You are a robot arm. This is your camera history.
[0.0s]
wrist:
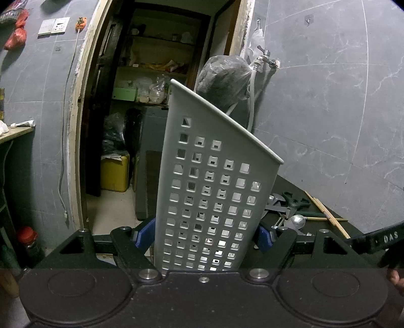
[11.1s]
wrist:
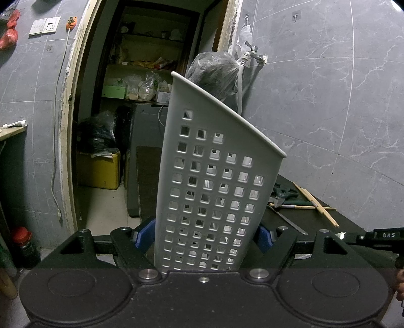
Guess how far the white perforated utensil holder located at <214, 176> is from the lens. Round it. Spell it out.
ten centimetres
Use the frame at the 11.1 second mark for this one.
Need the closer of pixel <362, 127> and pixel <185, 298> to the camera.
pixel <185, 298>
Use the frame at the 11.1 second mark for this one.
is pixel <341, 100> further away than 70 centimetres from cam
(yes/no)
no
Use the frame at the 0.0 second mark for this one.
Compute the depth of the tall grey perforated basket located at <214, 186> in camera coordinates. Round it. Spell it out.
eleven centimetres
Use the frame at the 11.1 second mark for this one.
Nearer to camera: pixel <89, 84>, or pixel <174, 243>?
pixel <174, 243>
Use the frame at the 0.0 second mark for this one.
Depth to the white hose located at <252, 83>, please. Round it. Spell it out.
seventy-six centimetres
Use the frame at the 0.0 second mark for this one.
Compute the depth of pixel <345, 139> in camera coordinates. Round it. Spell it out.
forty-four centimetres
